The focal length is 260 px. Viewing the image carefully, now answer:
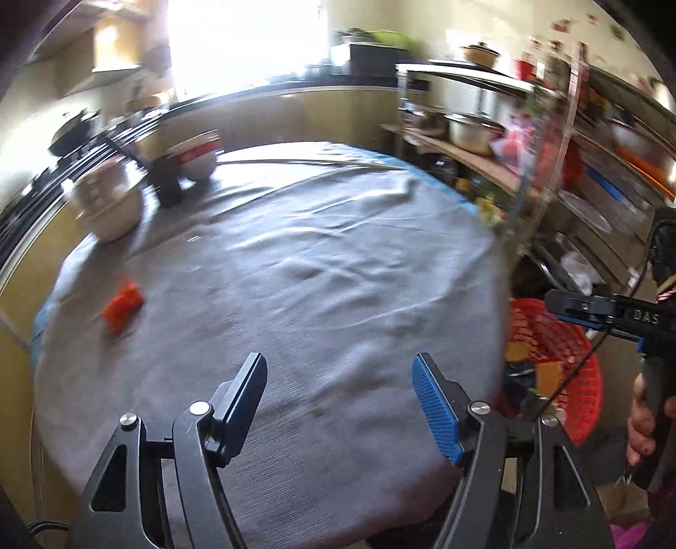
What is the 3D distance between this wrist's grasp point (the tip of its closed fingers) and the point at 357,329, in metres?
0.118

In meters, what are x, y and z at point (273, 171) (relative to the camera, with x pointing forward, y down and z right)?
(0.517, -0.260, -0.141)

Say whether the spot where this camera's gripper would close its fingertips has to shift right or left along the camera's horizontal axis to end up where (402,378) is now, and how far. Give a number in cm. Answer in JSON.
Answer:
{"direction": "right", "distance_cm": 5.7}

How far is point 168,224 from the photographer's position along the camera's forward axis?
39.5cm

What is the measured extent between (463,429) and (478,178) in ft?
3.735

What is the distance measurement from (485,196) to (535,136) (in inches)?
15.13

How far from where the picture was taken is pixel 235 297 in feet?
0.908

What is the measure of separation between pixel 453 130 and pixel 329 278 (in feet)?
2.668

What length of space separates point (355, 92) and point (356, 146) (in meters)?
0.369

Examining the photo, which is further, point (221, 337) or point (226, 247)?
point (226, 247)

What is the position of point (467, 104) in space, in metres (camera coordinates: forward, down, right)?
(0.990, -0.995, 0.697)

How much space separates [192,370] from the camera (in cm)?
21.5

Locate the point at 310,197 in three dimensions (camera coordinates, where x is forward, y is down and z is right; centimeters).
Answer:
(42.2, -15.8, -4.6)

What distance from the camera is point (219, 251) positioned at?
33.4 centimetres

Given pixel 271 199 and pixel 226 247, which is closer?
pixel 226 247

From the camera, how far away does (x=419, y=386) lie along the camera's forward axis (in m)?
0.104

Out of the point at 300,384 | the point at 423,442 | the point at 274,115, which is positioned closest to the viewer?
the point at 423,442

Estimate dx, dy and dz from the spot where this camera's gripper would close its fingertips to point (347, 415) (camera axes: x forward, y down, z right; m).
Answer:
(0.060, 0.066, 0.008)

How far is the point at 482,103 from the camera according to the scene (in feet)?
2.928

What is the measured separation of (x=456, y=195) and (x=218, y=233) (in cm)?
43.2

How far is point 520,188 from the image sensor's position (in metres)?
0.497

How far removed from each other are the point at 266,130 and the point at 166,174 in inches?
44.59

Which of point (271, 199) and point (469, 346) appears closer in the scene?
point (469, 346)

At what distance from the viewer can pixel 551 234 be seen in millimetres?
583

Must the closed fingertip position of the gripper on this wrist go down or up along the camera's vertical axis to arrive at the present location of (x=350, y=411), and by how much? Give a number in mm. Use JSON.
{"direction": "down", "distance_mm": 64}

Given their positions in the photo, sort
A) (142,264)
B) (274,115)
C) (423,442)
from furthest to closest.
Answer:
(274,115) > (142,264) > (423,442)

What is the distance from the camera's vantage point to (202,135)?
17.04 inches
